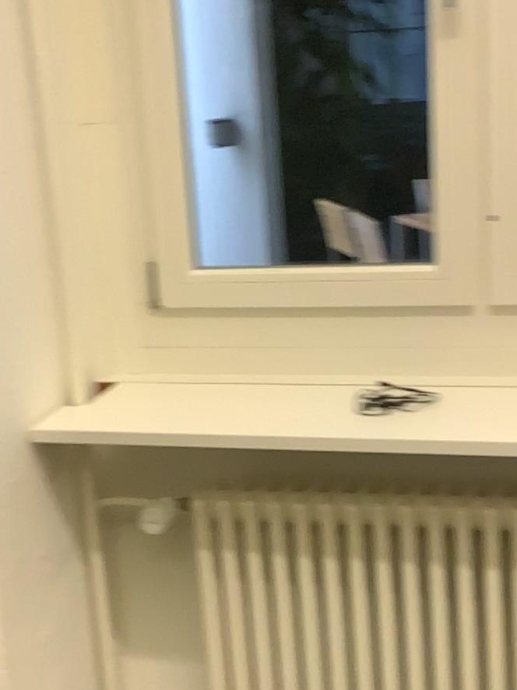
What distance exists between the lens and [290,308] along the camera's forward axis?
2.29m

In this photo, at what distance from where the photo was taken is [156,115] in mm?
2293

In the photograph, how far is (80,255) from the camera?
2.22m

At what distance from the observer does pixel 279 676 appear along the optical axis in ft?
7.33

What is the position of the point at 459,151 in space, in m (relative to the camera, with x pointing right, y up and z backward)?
(0.34, 0.33, -2.12)

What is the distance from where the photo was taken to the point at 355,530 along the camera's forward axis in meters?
2.13

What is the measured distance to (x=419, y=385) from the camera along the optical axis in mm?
2166

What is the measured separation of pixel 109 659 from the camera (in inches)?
92.0

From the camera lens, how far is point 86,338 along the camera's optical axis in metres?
2.29

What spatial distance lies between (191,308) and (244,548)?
0.46 meters

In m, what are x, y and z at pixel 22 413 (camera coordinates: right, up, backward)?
(-0.38, -0.11, -2.01)

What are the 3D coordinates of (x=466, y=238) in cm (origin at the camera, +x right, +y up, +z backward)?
(36, 18, -215)

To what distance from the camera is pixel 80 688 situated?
2.20 meters
